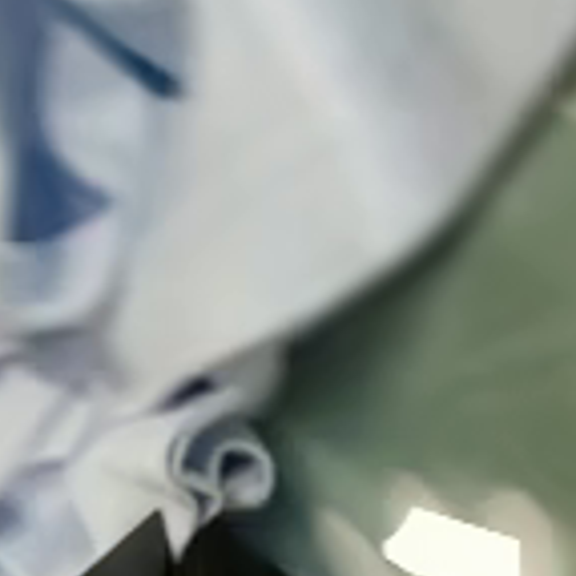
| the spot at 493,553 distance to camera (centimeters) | 14 |
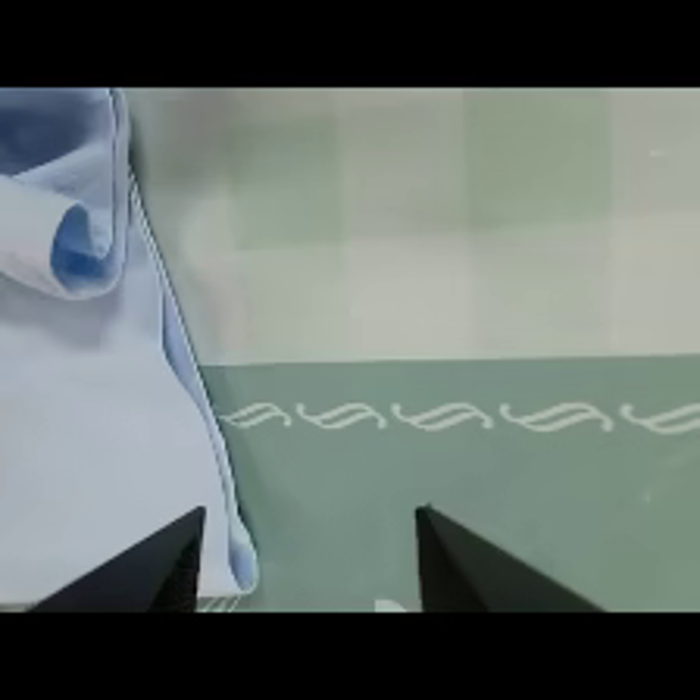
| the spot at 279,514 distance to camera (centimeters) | 27 |
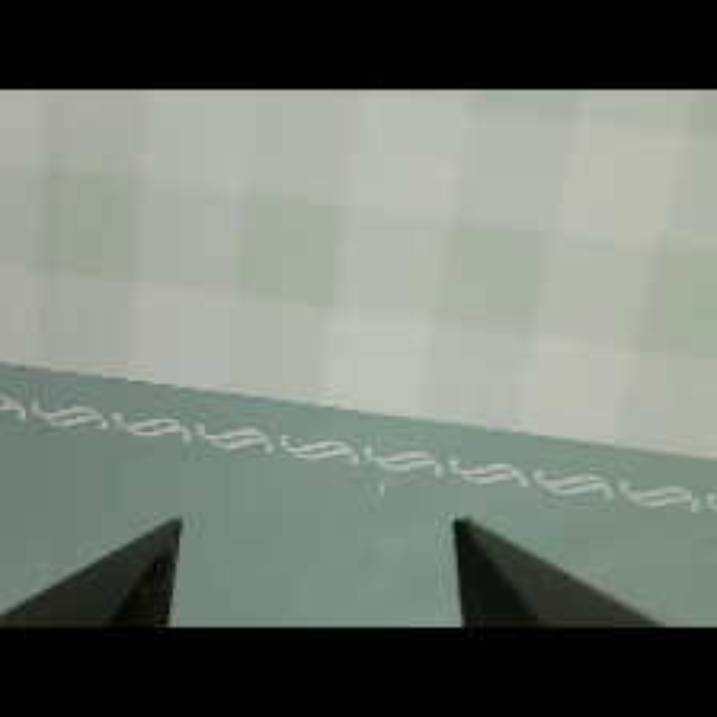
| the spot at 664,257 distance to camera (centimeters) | 28 |
